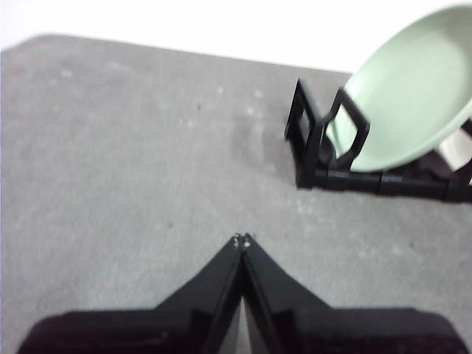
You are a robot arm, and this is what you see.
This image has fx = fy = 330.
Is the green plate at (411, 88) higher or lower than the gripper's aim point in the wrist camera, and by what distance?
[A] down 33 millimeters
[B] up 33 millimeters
[B]
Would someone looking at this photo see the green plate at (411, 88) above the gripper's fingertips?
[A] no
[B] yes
[B]
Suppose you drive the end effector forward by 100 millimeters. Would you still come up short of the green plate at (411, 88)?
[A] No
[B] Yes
[B]
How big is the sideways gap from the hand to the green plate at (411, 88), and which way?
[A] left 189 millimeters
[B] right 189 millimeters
[B]
